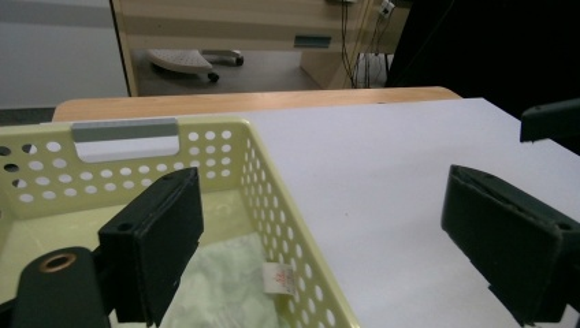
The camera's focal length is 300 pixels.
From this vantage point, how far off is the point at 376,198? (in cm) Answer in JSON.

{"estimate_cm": 34.9}

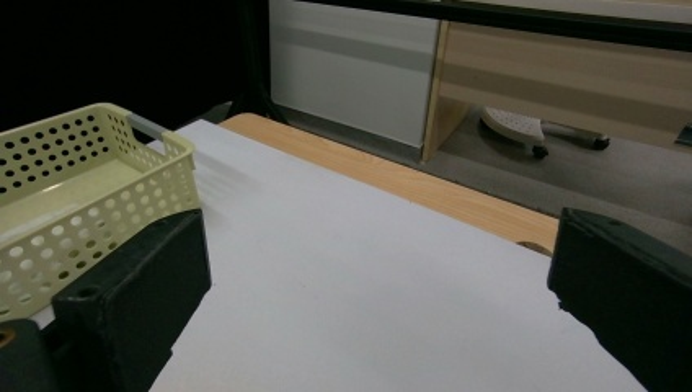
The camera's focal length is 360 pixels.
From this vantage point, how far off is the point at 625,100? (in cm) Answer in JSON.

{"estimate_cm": 110.4}

